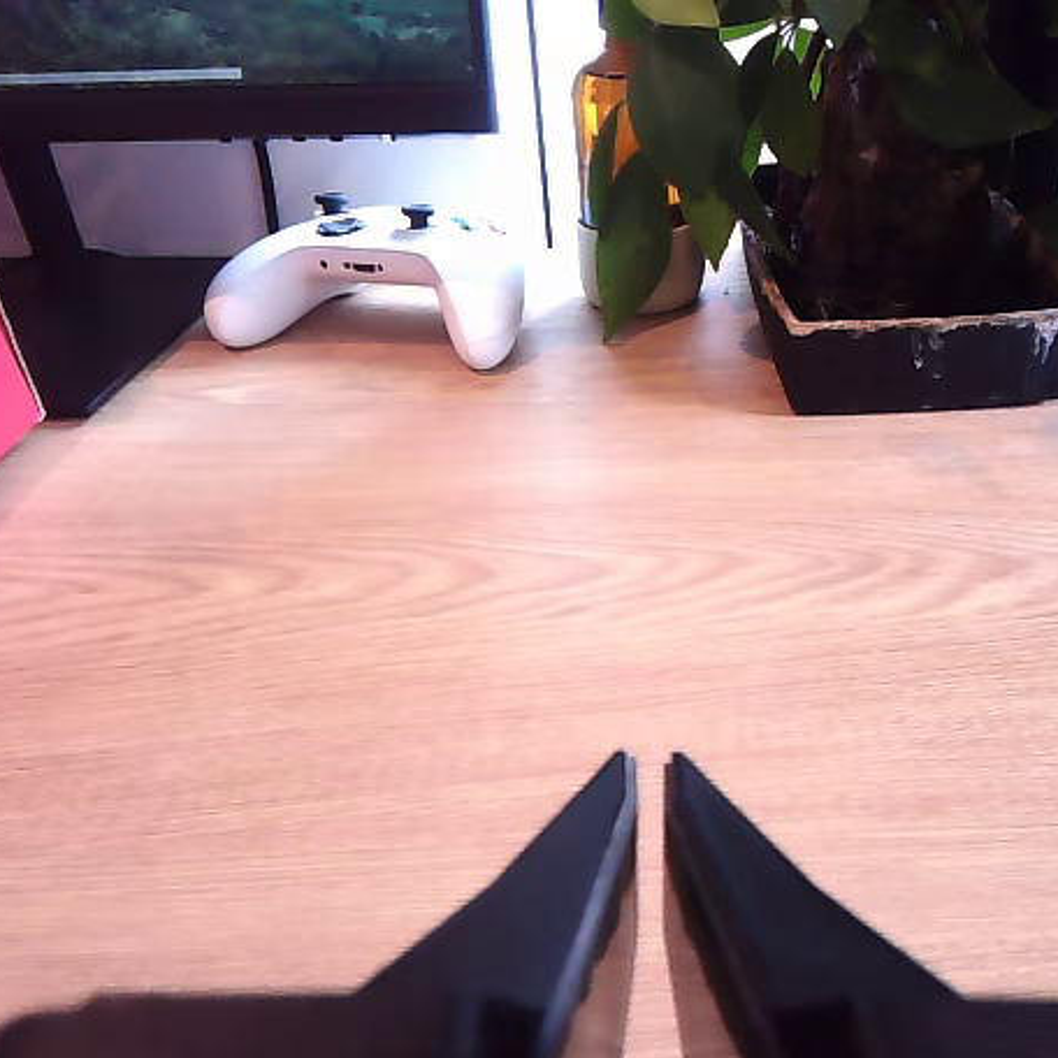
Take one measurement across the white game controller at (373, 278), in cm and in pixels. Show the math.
Physical span ≈ 14.9 cm
Edges: (227, 265), (522, 292)
Span in the image = √((522 - 227)² + (292 - 265)²) = 296 px
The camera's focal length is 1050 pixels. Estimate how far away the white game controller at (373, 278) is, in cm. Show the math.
Depth = focal length · physical span / span in the image = 1050 · 14.9 / 296 = 52.9 cm
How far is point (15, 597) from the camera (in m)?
0.360
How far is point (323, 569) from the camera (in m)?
0.366
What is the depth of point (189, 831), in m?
0.273
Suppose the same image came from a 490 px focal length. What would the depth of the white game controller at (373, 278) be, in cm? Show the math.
Depth = focal length · physical span / span in the image = 490 · 14.9 / 296 = 24.7 cm
